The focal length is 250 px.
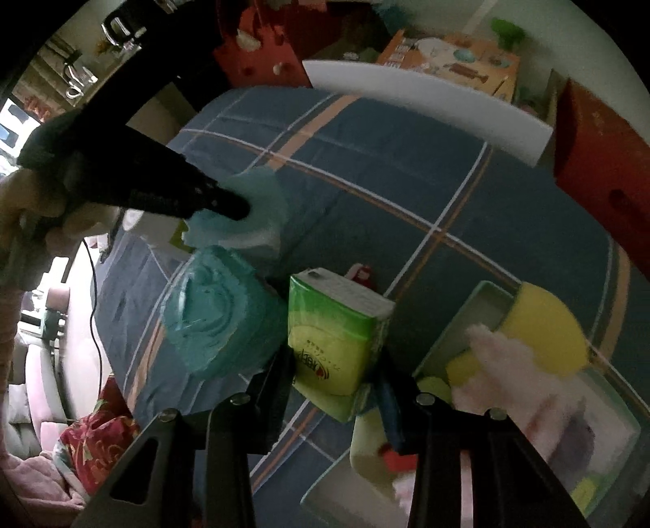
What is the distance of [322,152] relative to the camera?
0.280 meters

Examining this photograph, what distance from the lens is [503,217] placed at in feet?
0.664

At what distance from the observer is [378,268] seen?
22.4 centimetres

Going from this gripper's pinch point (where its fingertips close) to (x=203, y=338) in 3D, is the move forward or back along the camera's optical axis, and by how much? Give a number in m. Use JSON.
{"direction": "forward", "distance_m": 0.032}

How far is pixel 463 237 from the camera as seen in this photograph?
0.686 feet

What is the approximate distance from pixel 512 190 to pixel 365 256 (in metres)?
0.189

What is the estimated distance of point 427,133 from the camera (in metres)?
0.252

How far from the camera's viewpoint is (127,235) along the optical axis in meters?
0.365

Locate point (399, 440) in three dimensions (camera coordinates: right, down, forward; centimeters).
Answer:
(2.2, 4.8, 6.5)

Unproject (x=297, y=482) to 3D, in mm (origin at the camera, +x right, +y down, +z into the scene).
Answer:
(-30, 192, 188)

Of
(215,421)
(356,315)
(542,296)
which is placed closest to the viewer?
(215,421)

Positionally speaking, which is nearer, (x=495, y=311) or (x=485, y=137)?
(x=495, y=311)

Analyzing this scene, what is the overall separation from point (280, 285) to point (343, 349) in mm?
160

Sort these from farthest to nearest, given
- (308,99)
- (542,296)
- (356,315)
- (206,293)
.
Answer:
(308,99)
(206,293)
(542,296)
(356,315)

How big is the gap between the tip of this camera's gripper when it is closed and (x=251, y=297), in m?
0.072

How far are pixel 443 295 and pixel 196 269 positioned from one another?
0.666 feet

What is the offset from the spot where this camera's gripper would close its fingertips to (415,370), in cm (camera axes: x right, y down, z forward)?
(7.0, 3.2, 5.9)

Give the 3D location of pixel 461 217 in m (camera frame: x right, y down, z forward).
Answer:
(0.130, -0.067, 0.214)

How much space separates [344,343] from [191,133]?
1.785 feet

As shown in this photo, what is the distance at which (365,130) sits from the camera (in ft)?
0.901

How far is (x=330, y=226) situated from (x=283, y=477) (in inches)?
10.28

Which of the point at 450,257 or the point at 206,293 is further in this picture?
the point at 450,257

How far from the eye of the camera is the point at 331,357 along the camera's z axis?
10.1 cm

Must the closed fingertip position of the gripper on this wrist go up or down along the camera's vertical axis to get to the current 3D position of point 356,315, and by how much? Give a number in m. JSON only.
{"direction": "up", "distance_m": 0.026}

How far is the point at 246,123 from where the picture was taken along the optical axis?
345mm

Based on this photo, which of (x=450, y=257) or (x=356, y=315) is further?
(x=450, y=257)

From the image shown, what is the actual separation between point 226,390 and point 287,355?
0.169m
